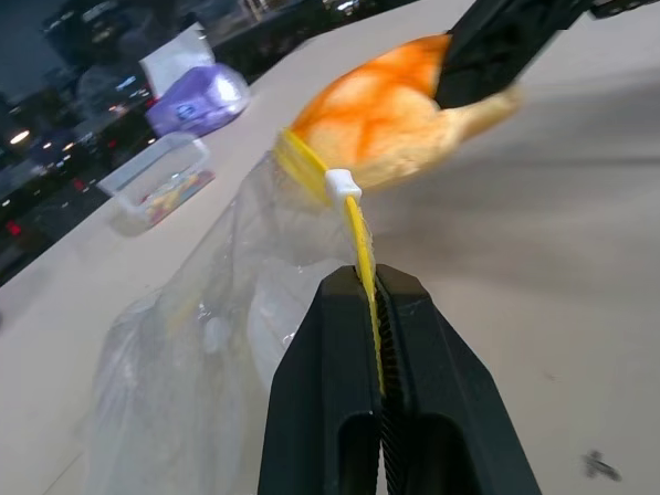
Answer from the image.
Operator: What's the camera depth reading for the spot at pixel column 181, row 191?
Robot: 17.1 inches
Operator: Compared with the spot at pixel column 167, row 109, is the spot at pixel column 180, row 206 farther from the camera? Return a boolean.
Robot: false
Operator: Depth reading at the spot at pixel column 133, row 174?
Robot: 19.7 inches
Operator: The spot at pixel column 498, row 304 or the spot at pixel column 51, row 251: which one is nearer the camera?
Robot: the spot at pixel column 498, row 304
